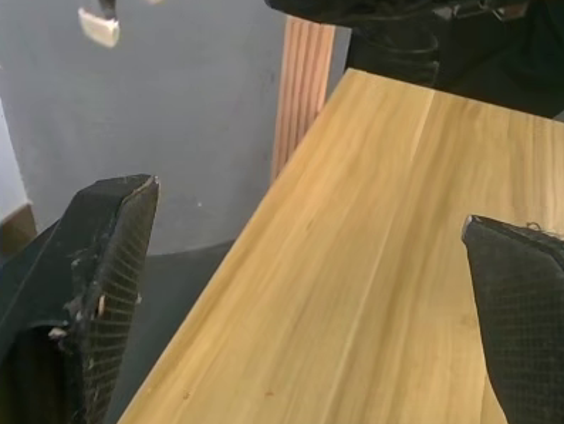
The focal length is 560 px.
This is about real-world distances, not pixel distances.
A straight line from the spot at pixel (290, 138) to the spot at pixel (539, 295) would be 513 mm long.
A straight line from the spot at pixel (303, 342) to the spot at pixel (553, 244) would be 299 mm long.
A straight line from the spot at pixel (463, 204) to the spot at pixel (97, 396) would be 448 mm long.
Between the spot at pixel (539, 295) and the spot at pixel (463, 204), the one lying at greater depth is the spot at pixel (463, 204).
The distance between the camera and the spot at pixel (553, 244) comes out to 82 mm.
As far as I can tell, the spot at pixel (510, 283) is 88 mm from the camera.
